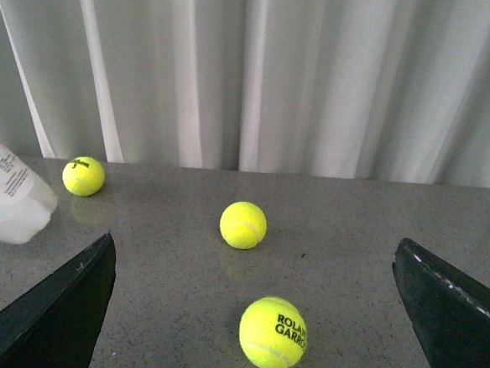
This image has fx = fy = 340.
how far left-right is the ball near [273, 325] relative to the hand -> right: 1.6 in
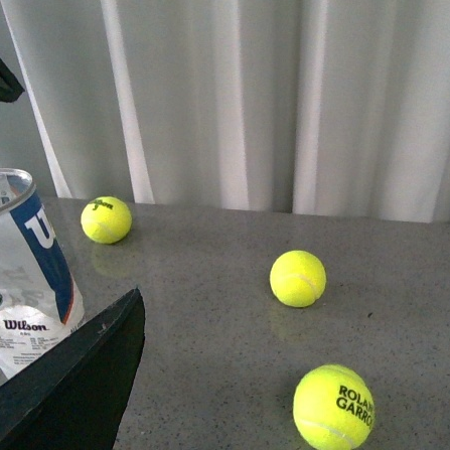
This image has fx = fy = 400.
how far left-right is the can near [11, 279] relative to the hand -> left: 7.8 in
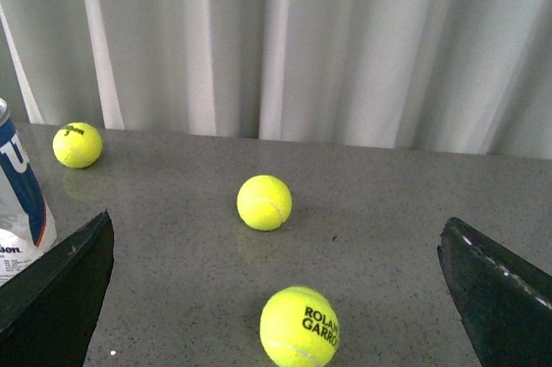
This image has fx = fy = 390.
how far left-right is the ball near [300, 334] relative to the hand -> right: 1.6 in
